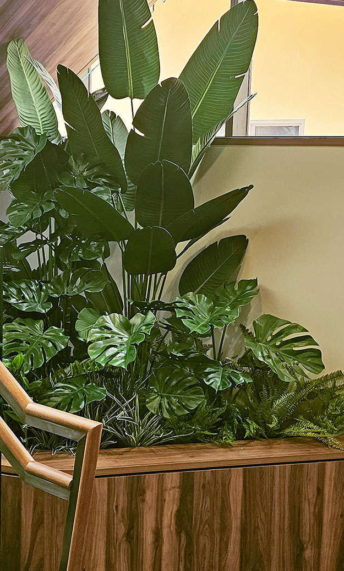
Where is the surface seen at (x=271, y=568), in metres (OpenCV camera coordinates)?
(0.41, 1.18, 3.42)

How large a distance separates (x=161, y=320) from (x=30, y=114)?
1.19m

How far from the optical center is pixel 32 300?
3.59 meters

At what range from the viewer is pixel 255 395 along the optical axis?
380 centimetres

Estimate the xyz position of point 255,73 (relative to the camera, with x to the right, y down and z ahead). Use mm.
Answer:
(428, -1085, 4117)

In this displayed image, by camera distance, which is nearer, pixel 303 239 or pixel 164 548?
pixel 164 548

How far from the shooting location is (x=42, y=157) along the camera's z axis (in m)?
3.67

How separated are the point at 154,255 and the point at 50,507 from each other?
1.12m

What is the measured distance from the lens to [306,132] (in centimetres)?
393

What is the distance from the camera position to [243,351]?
4162 millimetres

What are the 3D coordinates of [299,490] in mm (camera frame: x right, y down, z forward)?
(529, 849, 3407)

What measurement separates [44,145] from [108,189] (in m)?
0.35

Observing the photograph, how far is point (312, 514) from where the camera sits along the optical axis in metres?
3.44

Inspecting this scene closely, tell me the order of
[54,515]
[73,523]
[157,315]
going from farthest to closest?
[157,315] → [54,515] → [73,523]

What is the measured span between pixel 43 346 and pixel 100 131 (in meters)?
1.00

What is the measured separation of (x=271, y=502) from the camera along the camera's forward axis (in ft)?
11.1

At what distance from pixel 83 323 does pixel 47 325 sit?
47cm

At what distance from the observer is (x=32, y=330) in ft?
11.4

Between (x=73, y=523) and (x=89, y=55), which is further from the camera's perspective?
(x=89, y=55)

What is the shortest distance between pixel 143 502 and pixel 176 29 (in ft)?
8.78

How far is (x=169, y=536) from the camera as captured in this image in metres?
3.26

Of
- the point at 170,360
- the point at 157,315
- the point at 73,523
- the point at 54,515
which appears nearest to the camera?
the point at 73,523

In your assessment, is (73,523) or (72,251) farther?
(72,251)
